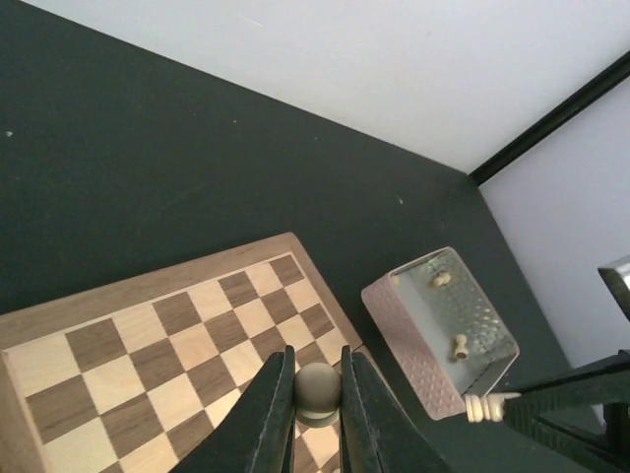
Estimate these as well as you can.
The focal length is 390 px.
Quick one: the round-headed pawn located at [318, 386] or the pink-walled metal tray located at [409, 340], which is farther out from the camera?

pink-walled metal tray

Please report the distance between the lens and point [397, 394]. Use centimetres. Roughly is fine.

42

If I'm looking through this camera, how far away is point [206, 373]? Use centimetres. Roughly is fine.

29

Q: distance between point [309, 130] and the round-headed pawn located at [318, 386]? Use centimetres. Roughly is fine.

56

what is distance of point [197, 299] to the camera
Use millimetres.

324

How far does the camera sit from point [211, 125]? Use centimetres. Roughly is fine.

49

